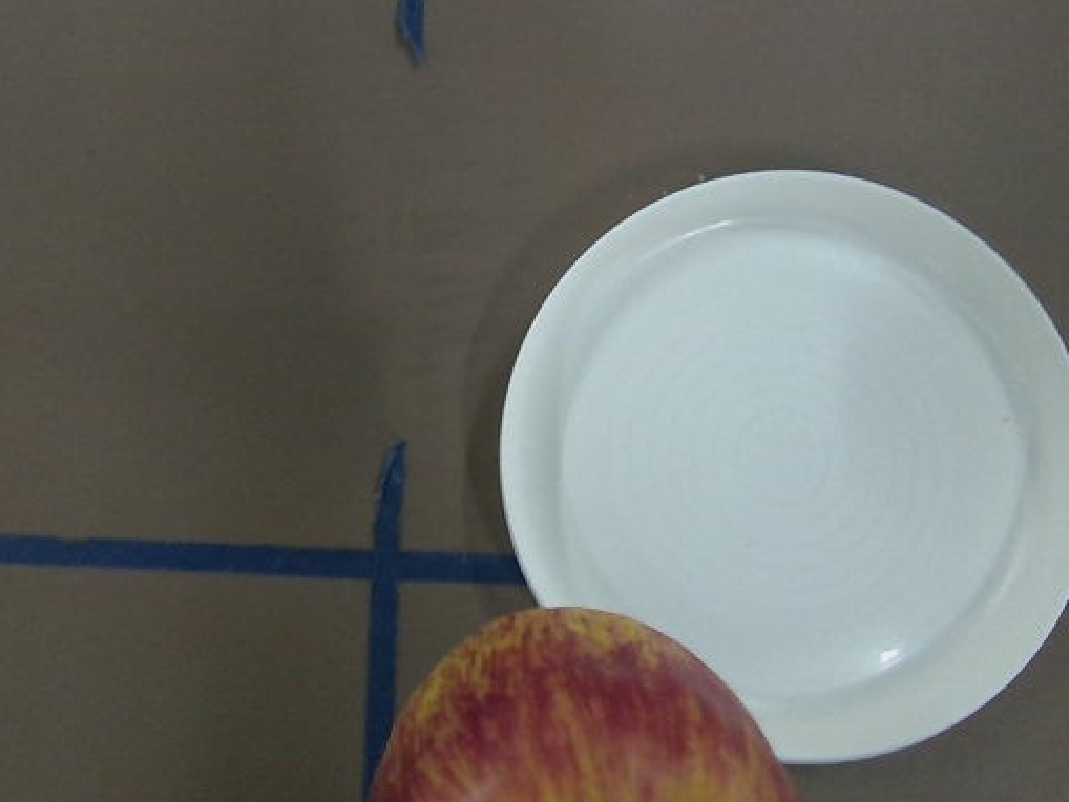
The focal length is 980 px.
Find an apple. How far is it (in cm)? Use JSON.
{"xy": [563, 714], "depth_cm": 14.5}
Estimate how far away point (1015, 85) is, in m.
0.34
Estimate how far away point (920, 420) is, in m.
0.32
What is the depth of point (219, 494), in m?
0.32
